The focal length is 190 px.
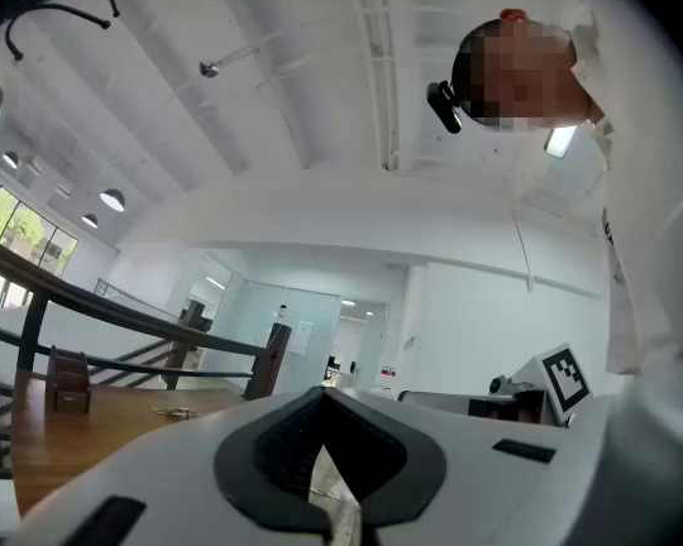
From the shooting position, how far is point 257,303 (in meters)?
4.003

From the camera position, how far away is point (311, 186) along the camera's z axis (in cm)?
246.6

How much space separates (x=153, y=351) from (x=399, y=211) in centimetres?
333.3

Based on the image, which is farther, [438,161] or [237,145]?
[237,145]

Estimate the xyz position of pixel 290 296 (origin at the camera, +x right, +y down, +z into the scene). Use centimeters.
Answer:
(-110.1, 49.8, 398.2)

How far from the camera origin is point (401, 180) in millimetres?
2270

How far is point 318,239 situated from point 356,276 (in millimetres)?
2054

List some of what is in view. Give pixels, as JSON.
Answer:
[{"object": "box", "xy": [67, 382]}]

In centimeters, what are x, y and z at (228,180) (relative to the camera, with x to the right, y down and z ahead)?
(-203.0, -177.0, 303.2)

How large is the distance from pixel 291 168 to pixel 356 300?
8.698ft

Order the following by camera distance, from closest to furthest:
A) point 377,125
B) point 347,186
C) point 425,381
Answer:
point 425,381, point 377,125, point 347,186

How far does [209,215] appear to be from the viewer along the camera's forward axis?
8.775 ft

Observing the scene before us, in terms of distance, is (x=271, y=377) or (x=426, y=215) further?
(x=426, y=215)

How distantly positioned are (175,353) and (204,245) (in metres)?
1.679

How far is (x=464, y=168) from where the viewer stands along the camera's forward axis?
2.204 m

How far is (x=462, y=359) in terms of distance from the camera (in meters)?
1.392

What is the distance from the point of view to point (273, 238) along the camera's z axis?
2.169 meters

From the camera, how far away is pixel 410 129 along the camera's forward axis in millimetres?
1782
